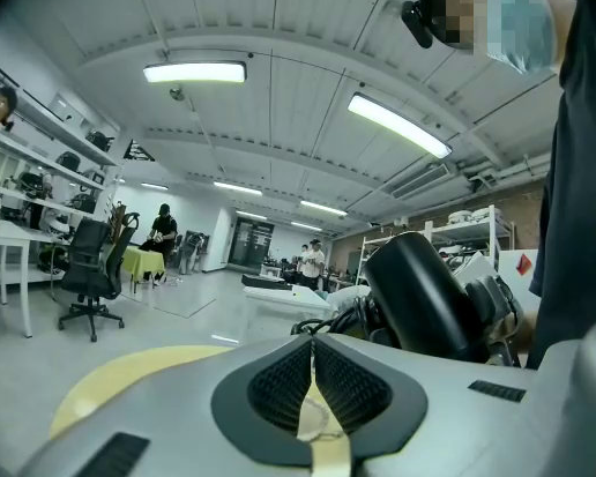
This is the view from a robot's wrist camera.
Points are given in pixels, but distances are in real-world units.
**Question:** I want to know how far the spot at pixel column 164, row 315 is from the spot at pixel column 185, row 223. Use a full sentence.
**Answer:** Going straight from the spot at pixel column 164, row 315 to the spot at pixel column 185, row 223 covers 4.30 metres.

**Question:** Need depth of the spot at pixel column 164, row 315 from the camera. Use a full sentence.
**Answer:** The range from the camera to the spot at pixel column 164, row 315 is 1.95 metres.

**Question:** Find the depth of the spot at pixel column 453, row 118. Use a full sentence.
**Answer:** In this image, the depth of the spot at pixel column 453, row 118 is roughly 1.29 metres.

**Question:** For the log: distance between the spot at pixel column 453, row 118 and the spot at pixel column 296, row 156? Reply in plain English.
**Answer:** Straight-line distance, the spot at pixel column 453, row 118 to the spot at pixel column 296, row 156: 2.54 metres.

